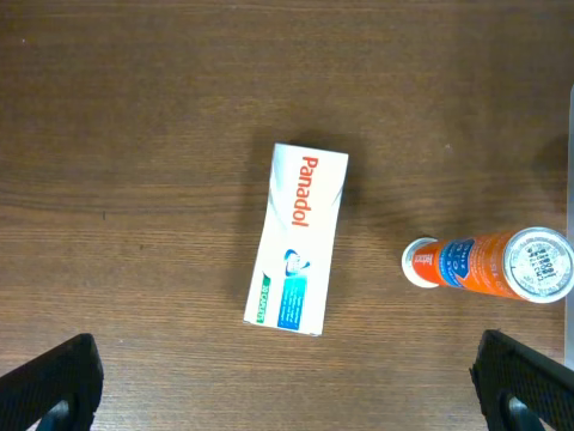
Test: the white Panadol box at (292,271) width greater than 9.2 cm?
no
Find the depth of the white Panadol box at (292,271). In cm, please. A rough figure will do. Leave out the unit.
25
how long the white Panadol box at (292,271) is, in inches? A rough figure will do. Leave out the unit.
5
